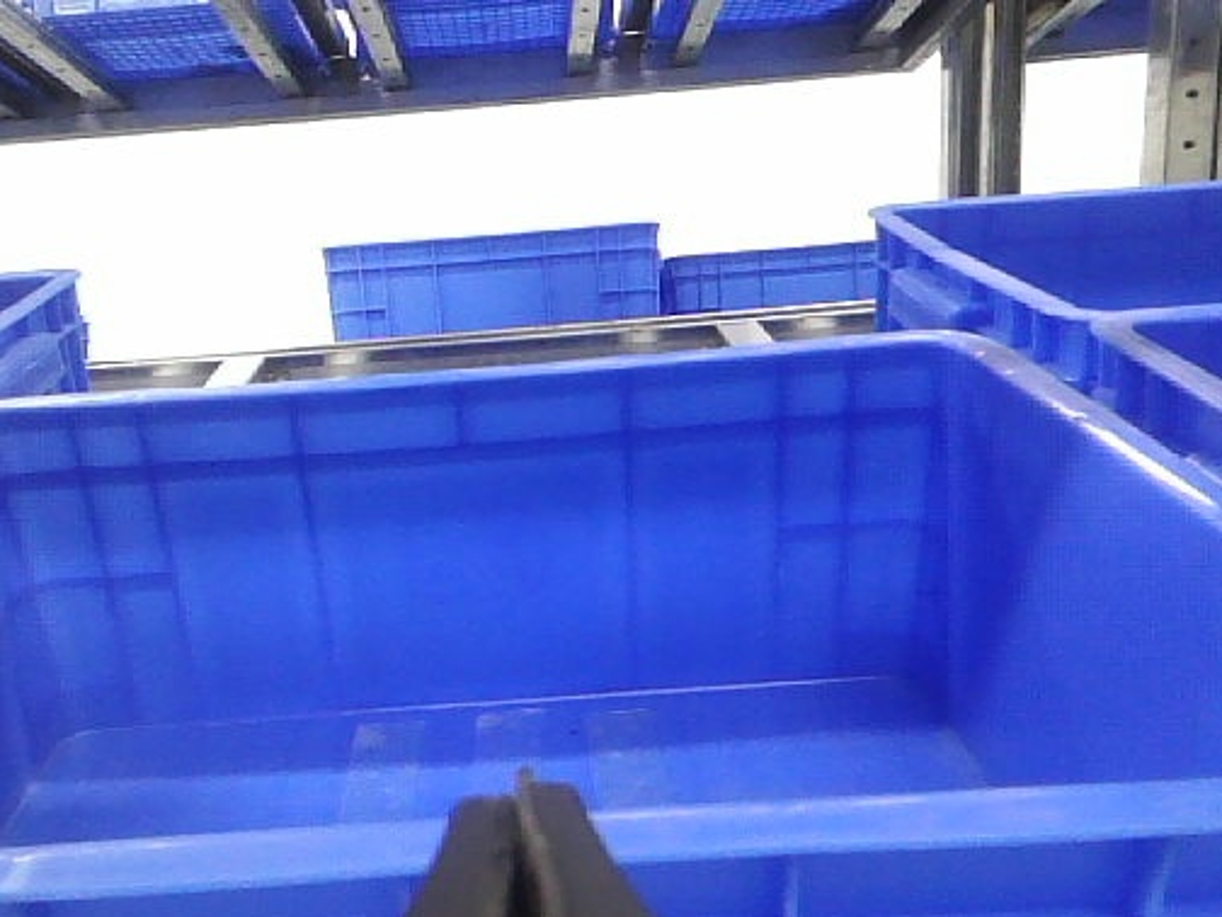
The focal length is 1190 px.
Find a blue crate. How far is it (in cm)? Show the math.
Position in the image: (590, 272)
Edges: (330, 294), (659, 269)
Apparent size = √((659 − 330)² + (294 − 269)²) = 330 px
Actual size ≈ 43.1 cm
Depth = focal length × actual size / apparent size = 1190 × 43.1 / 330 = 155.4 cm
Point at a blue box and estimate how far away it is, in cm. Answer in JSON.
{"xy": [122, 692], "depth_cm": 55.3}
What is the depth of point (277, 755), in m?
0.533
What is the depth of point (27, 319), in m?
0.712
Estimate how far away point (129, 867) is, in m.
0.213
